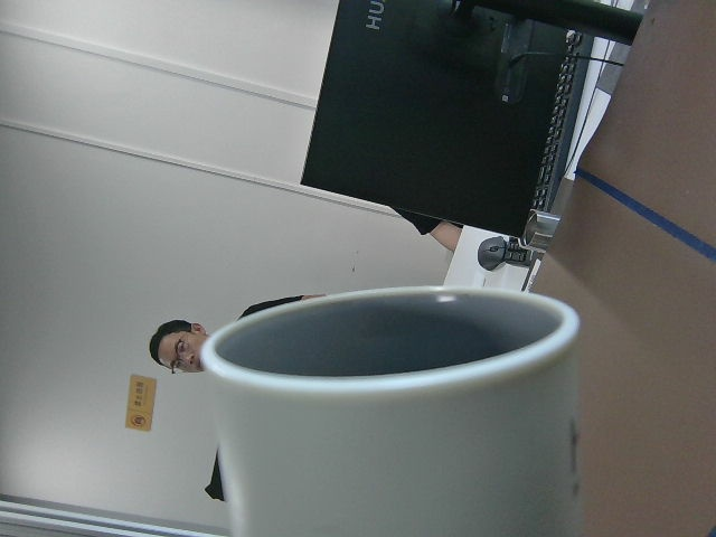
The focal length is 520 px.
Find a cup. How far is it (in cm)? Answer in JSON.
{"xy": [408, 411], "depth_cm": 9.7}
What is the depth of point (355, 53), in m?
0.66
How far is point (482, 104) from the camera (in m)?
0.70
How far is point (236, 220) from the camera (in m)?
2.69
